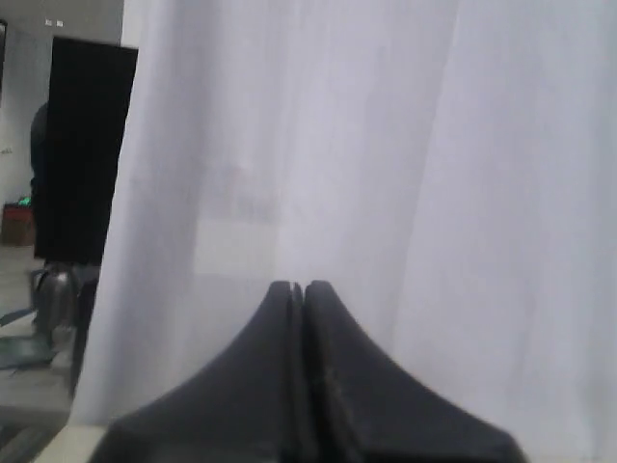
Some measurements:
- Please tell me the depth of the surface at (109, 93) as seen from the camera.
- About 0.886 meters
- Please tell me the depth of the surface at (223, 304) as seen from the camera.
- About 0.644 meters
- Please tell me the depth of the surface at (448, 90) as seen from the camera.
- About 0.637 meters
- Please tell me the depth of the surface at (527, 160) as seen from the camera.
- About 0.656 meters
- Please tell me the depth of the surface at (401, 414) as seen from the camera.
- About 0.062 meters
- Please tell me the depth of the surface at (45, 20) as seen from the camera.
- About 3.284 meters
